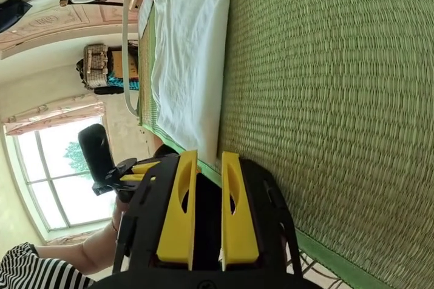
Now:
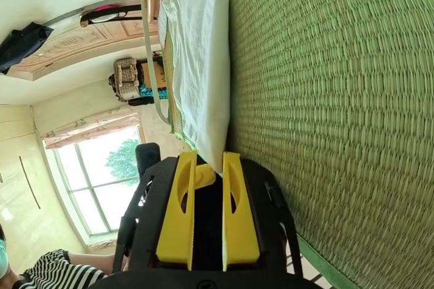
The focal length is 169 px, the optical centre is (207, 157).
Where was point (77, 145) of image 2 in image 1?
[38, 133]
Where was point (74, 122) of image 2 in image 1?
[37, 107]
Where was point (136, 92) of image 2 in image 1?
[103, 80]
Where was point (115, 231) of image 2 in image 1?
[74, 227]
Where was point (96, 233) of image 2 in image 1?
[55, 228]
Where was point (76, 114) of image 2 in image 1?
[40, 99]
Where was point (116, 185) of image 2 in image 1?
[75, 177]
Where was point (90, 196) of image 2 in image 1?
[49, 188]
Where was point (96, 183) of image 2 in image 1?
[55, 174]
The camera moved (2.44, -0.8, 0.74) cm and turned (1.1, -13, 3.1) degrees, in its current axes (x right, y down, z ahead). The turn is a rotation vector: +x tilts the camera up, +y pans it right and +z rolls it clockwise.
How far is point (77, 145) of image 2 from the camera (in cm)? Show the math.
Match in image 1: (38, 133)
Lens distortion: too large to triangulate
Depth ≈ 260.3 cm
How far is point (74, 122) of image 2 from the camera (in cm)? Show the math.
Match in image 1: (37, 107)
Lens distortion: too large to triangulate
Depth ≈ 232.2 cm
